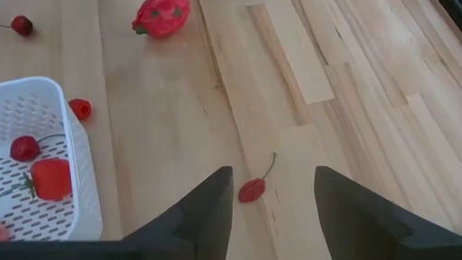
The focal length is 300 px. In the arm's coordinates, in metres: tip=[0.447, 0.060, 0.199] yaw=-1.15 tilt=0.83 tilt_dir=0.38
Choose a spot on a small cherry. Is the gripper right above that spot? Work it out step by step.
Small cherry: pixel (252, 189)
Where the gripper would land: (249, 239)
Error right in the picture ≈ 0.003 m
Error up in the picture ≈ 0.049 m
Picture right, in the arm's axes = (cos(yaw), sin(yaw)) = (cos(-1.15), sin(-1.15)) = (0.408, -0.913)
Picture up, in the arm's axes = (-sin(yaw), cos(yaw)) = (0.913, 0.408)
Move = error right × picture right + error up × picture up = 0.003 × (0.408, -0.913) + 0.049 × (0.913, 0.408) = (0.046, 0.017) m
New position = tip + move = (0.447, 0.060) + (0.046, 0.017) = (0.493, 0.077) m
Length of the move = √(0.046² + 0.017²) = 0.049 m
Lined up (within 0.02 m)? 0.049 ≥ 0.02, so no
